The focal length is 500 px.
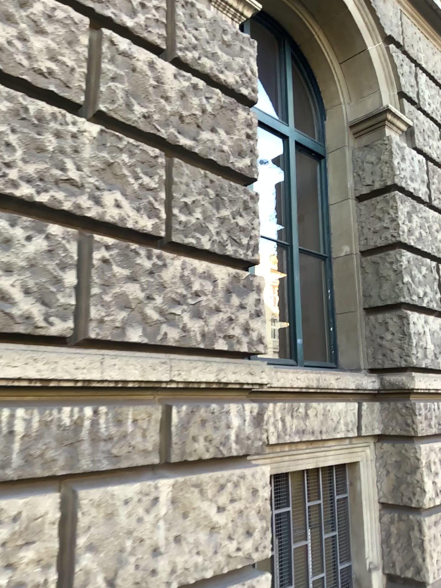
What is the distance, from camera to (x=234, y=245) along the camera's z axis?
2.71m

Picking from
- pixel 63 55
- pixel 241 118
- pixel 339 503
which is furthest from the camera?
pixel 339 503

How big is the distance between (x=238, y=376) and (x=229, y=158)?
1.21 metres

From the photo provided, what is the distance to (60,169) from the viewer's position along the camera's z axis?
6.72 ft

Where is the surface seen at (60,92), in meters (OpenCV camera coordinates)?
(-0.68, -0.85, 2.10)

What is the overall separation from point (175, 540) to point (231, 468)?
1.56 ft

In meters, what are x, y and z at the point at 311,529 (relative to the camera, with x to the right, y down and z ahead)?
(0.64, 1.66, 3.53)

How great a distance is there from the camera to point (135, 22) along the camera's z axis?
246 centimetres

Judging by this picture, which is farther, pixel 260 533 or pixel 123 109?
pixel 260 533

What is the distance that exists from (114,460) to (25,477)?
1.19 ft

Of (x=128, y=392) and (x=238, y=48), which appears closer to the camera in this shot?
(x=128, y=392)

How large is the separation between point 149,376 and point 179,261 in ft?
1.95

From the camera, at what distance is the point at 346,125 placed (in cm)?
451

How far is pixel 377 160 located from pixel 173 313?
2.87m

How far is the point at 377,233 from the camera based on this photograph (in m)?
4.27

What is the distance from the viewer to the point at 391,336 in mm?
4016

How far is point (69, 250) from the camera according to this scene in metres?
2.02

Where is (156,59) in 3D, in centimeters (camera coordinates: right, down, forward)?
(-32, -119, 252)

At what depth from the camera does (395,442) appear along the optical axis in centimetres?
379

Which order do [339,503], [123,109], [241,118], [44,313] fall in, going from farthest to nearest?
[339,503], [241,118], [123,109], [44,313]

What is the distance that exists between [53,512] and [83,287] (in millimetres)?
853

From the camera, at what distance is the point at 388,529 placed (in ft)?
12.4

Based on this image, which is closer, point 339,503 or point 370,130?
point 339,503
